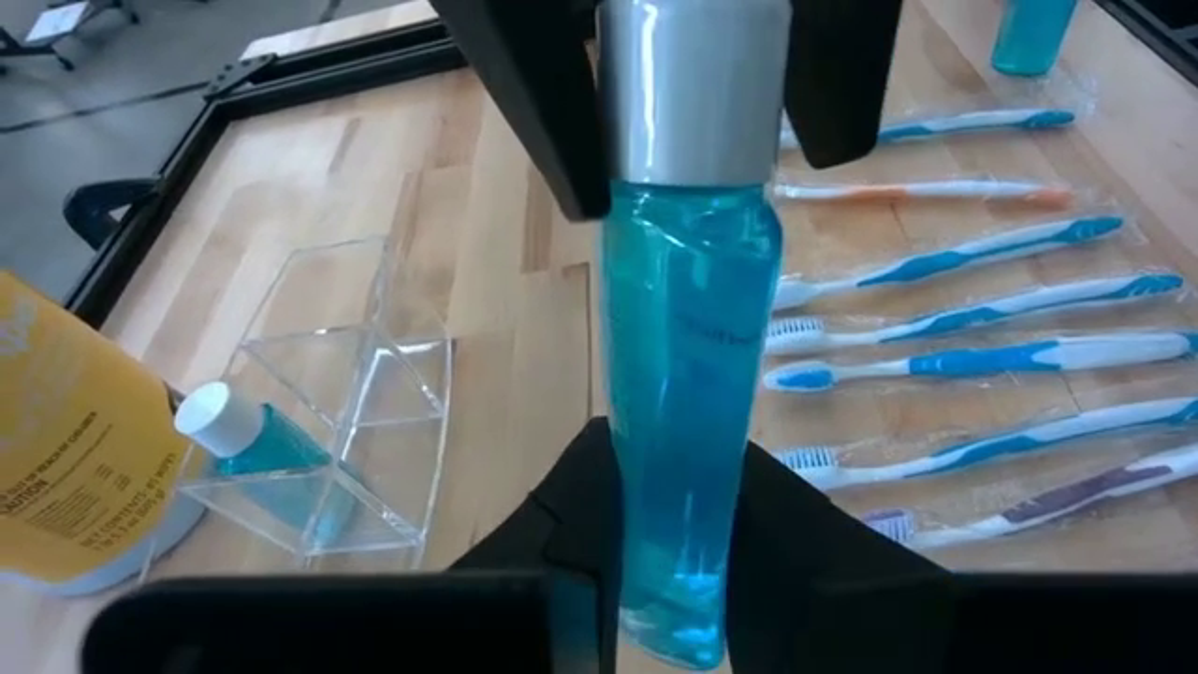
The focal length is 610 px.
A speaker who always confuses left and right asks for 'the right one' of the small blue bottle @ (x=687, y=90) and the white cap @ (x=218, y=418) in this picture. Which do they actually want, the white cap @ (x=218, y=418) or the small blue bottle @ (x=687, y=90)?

the white cap

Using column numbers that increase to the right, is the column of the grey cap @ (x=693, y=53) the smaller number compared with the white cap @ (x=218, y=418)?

no

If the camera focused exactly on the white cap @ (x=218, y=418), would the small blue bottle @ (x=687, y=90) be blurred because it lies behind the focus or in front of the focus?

in front of the focus

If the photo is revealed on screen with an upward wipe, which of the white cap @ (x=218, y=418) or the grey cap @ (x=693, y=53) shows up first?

the white cap

